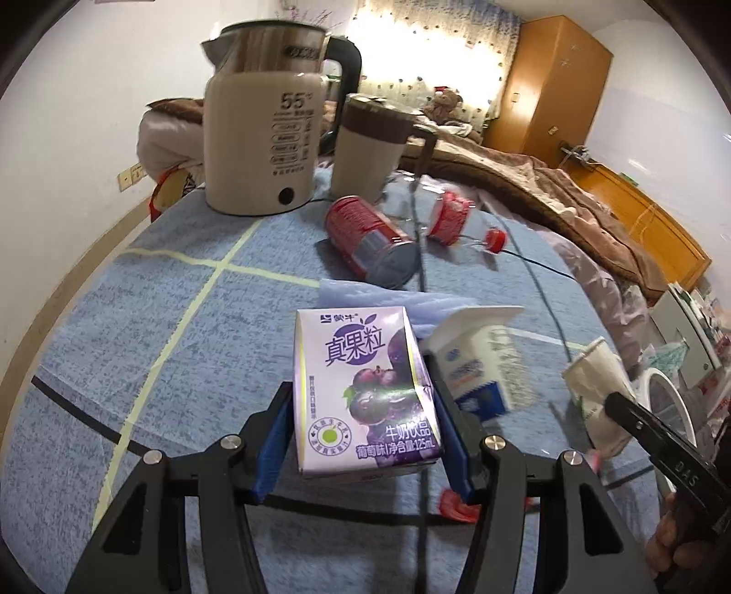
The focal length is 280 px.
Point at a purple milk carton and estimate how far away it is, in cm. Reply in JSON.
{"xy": [364, 405], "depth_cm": 9.5}
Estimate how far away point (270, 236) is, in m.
0.245
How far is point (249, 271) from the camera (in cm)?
20.8
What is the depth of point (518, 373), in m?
0.134
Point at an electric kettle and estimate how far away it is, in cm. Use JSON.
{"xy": [265, 93], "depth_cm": 18.3}
